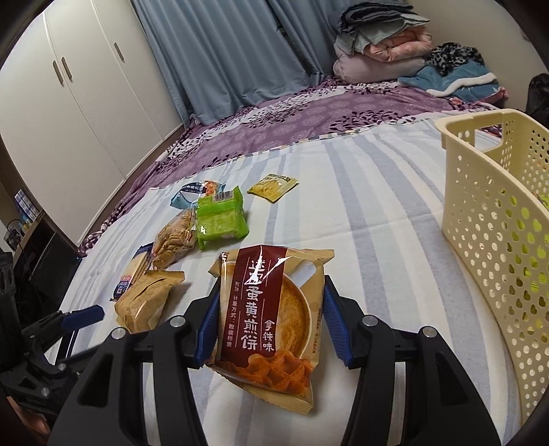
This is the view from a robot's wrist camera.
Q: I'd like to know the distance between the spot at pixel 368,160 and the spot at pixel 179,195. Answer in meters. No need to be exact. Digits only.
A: 0.34
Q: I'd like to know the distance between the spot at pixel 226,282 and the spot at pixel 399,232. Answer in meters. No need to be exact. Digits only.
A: 0.17
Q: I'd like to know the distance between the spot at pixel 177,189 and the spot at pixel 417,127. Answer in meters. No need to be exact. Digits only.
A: 0.80
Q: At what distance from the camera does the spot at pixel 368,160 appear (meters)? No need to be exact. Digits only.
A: 0.30
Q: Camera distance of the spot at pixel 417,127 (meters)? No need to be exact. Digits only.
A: 0.47
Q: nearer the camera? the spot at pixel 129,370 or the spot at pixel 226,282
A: spot at pixel 129,370
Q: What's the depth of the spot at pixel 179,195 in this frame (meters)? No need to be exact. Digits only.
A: 0.38
